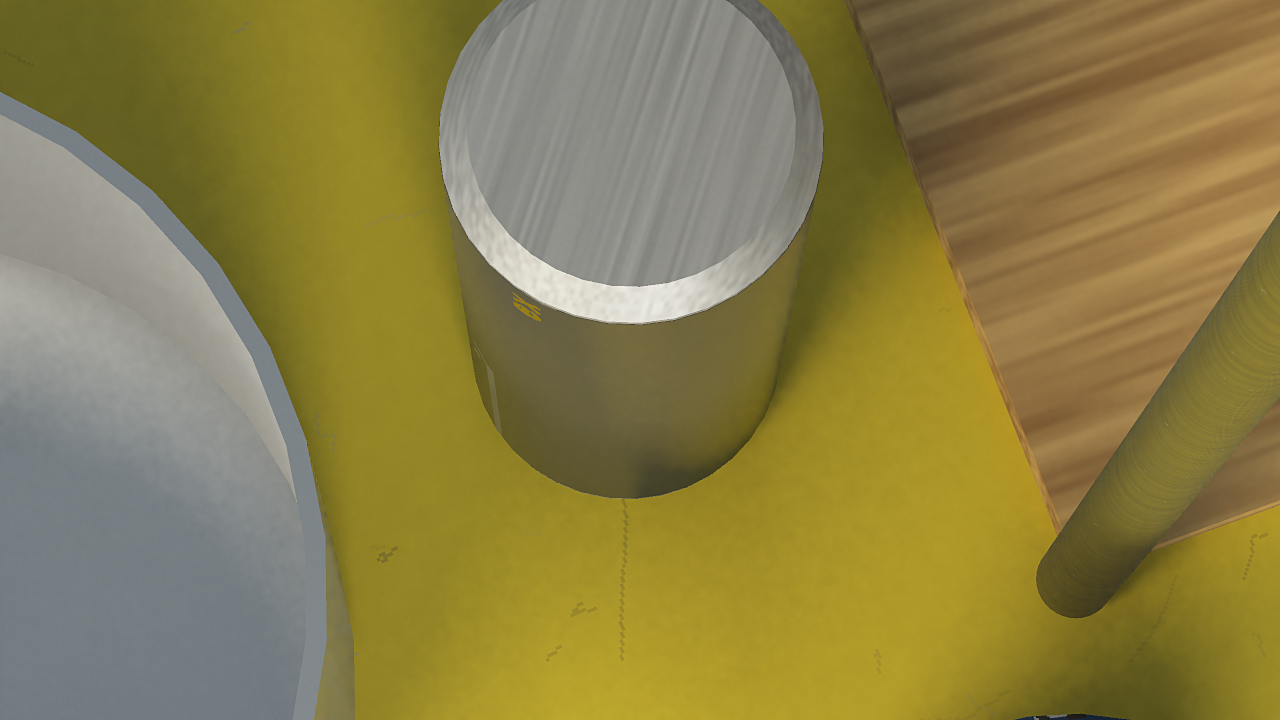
The can at (629, 229) — depth?
A) 48.1 cm B) 161.8 cm C) 88.2 cm D) 26.2 cm

A)

Report the depth value at the spot at (821, 85).
A) 62.6 cm B) 39.7 cm

A)

What's the camera's distance to the spot at (117, 543)?
A) 173.7 cm B) 102.3 cm C) 60.2 cm

C)

If I drew a straight line from the spot at (152, 415) to the spot at (847, 645), how long would it be?
A) 7.5 cm B) 4.5 cm C) 12.5 cm

C)

Out of the spot at (995, 112) and the spot at (531, 322), which one is the farther away?
A) the spot at (995, 112) B) the spot at (531, 322)

A)

What's the depth to the spot at (152, 415)?
A) 60.8 cm B) 221.1 cm C) 115.9 cm D) 421.7 cm

A)

Depth reading at the spot at (350, 659)?
A) 125.3 cm B) 58.7 cm C) 85.8 cm

B)

Length of the straight line joining the can at (629, 229) and the spot at (117, 543)?
A) 15.7 cm B) 32.8 cm

A)

